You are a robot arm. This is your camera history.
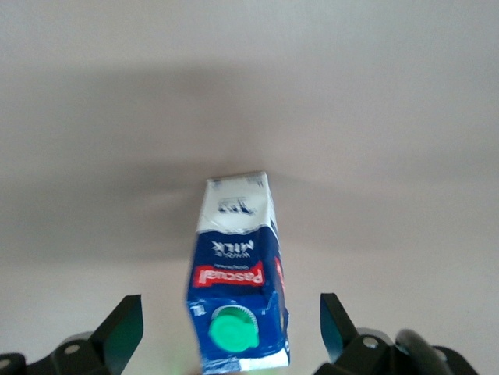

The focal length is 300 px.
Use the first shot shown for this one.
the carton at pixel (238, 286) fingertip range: 6.5 centimetres.
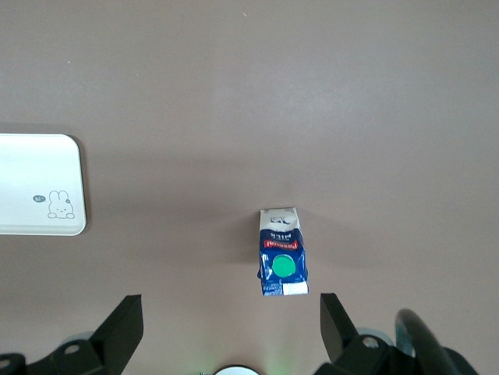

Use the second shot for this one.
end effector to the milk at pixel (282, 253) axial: 29.1 centimetres.
